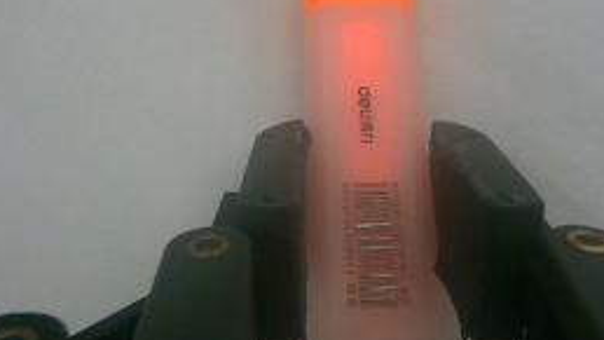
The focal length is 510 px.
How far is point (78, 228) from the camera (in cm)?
11.0
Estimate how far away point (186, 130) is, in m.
0.12
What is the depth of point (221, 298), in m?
0.06
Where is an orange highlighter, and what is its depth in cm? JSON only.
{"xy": [378, 338], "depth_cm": 8.2}
